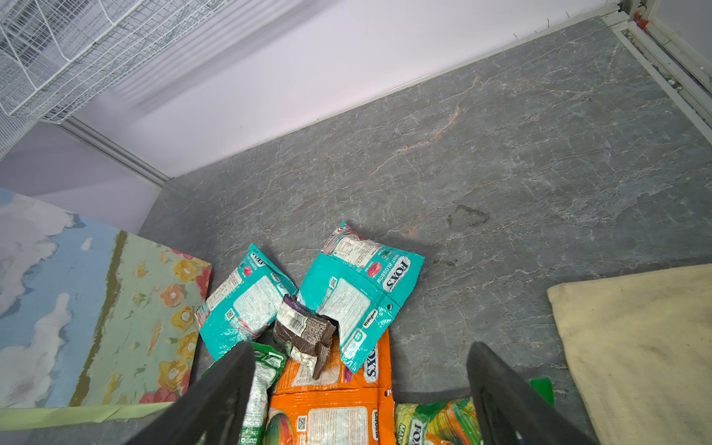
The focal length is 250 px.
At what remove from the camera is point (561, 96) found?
0.34m

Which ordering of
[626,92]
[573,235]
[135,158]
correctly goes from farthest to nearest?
[135,158] → [626,92] → [573,235]

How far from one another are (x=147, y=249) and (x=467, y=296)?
43.2 centimetres

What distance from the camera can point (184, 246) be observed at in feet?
1.89

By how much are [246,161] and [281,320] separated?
1.499ft

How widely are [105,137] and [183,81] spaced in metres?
0.36

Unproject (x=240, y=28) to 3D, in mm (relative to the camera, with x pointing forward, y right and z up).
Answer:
(471, -225, 328)

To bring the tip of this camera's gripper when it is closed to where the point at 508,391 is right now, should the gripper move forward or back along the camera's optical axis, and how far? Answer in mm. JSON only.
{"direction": "back", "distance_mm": 26}

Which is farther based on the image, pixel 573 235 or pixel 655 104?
pixel 655 104

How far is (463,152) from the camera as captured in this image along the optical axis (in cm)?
36.9

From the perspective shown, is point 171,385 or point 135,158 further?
point 135,158

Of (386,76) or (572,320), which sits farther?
(386,76)

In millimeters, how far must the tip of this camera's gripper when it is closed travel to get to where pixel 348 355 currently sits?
192

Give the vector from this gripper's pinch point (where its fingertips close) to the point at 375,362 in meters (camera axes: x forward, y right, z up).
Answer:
(0.174, 0.018, -0.099)

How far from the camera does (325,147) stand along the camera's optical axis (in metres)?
0.52

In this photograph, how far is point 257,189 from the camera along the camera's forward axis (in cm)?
55.7

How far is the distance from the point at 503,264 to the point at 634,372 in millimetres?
118

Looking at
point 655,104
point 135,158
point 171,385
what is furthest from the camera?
point 135,158

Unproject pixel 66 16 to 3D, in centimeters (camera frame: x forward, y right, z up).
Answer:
(45.7, -53.8, 33.8)

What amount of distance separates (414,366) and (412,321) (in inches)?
1.68

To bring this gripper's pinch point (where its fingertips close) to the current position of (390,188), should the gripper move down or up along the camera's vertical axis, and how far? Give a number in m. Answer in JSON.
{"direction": "up", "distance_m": 0.089}

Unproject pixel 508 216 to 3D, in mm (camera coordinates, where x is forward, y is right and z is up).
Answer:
(299, 178, -3)

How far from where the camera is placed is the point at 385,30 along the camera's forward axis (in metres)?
0.46

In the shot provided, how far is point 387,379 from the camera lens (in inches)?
10.16

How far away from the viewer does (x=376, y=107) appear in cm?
50.9

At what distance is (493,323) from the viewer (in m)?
0.26

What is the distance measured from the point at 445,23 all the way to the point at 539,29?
16.2 centimetres
